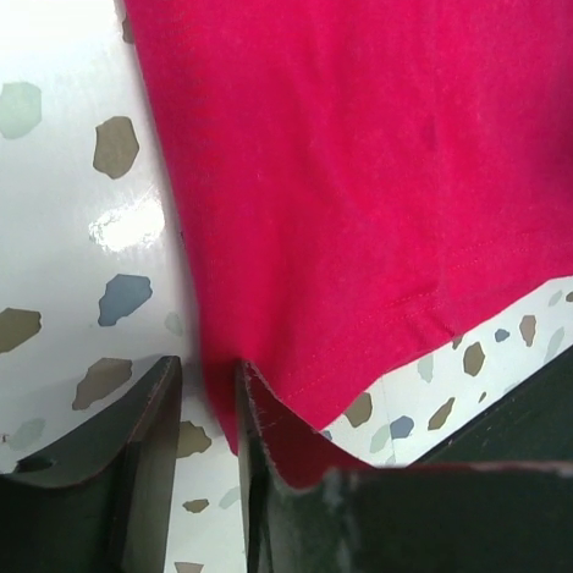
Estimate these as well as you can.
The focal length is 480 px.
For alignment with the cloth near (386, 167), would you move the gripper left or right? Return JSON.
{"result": "right"}
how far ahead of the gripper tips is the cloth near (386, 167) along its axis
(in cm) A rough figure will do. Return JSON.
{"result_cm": 6}
